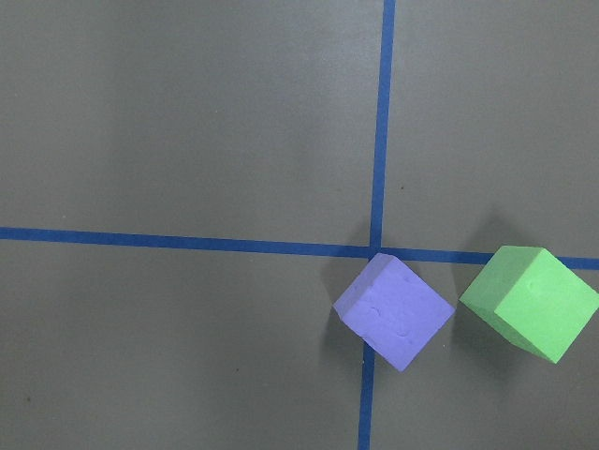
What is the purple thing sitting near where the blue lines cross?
It is a purple block.
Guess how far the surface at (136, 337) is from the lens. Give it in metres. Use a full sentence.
The estimated depth of the surface at (136, 337) from the camera is 0.360 metres.
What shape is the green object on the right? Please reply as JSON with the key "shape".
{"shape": "cube"}
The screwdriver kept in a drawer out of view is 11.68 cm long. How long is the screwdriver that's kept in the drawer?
The screwdriver is 11.68 cm long.
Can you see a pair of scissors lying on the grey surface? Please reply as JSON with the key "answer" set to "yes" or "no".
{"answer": "no"}
